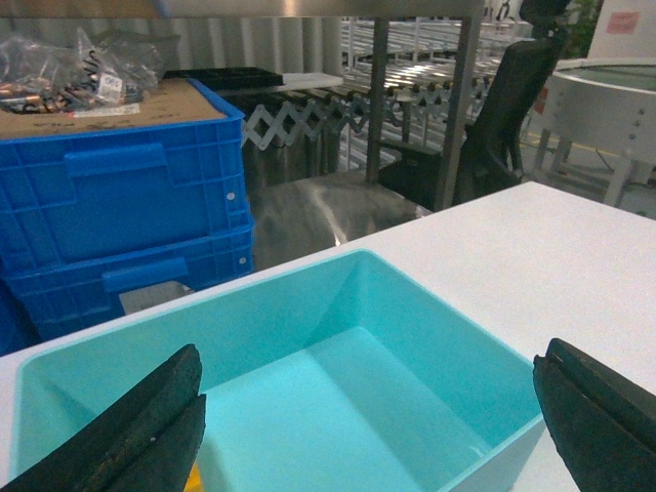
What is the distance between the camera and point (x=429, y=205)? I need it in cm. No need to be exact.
140 cm.
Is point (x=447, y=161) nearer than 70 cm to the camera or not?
No.
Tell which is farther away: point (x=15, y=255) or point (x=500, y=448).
Point (x=15, y=255).
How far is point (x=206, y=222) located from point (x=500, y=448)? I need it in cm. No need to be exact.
47 cm.
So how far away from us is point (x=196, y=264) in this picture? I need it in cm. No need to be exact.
59 cm.
